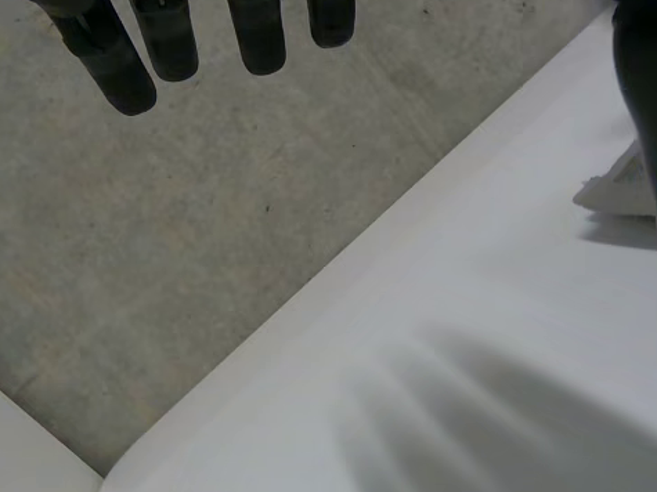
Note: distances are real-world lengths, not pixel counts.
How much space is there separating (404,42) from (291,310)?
0.354 metres

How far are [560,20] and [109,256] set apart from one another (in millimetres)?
637

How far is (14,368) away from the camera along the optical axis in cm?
62.1

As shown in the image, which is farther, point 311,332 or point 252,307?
point 252,307

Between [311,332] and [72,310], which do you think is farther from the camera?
[72,310]

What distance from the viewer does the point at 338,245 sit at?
2.201 feet

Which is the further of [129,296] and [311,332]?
[129,296]

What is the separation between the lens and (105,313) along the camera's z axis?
0.632 metres

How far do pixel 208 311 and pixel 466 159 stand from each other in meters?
0.349

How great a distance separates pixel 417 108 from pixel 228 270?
30.5cm

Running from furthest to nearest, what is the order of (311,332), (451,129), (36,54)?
(451,129), (36,54), (311,332)

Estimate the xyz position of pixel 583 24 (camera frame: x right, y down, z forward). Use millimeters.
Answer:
(336, -294, 703)

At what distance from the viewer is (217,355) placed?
2.160ft

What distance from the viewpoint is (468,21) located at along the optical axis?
0.675 metres

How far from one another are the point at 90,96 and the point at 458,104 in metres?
0.434

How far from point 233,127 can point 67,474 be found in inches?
16.48

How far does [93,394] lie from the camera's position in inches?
25.15

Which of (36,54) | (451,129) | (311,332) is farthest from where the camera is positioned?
(451,129)

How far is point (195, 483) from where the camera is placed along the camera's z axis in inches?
15.99

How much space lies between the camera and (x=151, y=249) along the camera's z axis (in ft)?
2.081

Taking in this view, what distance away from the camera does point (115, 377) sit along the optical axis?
0.641 meters

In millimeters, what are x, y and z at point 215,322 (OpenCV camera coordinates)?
(-136, 92, 655)

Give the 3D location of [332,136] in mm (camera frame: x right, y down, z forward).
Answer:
(5, -133, 659)
